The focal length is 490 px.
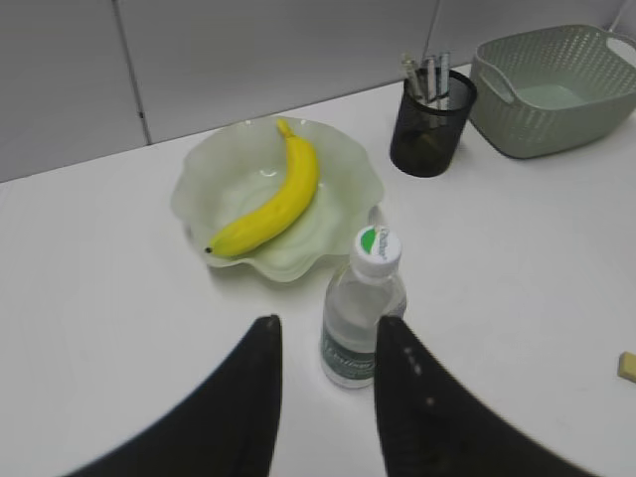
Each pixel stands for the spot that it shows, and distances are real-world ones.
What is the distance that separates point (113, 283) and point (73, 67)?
0.225 metres

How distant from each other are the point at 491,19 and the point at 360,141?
287mm

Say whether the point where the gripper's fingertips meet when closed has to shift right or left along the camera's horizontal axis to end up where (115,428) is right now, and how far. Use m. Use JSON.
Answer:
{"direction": "left", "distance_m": 0.165}

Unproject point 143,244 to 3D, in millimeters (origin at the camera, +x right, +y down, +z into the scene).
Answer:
(-183, 23, 517)

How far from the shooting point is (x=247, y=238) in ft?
1.560

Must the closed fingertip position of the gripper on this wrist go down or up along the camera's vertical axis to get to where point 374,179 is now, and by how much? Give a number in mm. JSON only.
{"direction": "up", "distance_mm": 82}

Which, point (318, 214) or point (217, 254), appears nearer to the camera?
point (217, 254)

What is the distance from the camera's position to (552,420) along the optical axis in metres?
0.416

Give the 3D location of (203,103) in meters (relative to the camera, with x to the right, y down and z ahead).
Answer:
(-0.141, -0.147, 0.605)

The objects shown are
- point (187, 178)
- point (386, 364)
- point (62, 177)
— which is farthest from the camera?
point (62, 177)

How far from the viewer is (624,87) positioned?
651 millimetres

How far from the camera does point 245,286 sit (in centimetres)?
48.9

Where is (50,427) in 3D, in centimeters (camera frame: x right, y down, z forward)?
(-21.5, 16.5, 39.7)

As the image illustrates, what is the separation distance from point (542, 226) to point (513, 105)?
14.3 cm

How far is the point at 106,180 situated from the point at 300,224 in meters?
0.236

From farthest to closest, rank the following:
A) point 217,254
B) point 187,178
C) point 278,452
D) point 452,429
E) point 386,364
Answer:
point 187,178 → point 217,254 → point 278,452 → point 386,364 → point 452,429

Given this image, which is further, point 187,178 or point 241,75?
point 241,75

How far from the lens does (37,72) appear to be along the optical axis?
49.0 cm

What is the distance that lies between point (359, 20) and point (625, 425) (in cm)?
51.7

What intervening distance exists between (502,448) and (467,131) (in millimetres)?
635

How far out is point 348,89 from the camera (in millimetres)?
695

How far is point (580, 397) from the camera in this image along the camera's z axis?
429 mm

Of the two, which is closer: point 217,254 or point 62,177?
point 217,254

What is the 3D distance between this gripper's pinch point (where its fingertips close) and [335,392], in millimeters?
324

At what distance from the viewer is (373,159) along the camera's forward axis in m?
0.618

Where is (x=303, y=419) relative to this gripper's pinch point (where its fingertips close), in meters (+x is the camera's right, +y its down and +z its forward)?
(-0.014, 0.128, 0.288)

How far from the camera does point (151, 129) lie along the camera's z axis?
1.965 feet
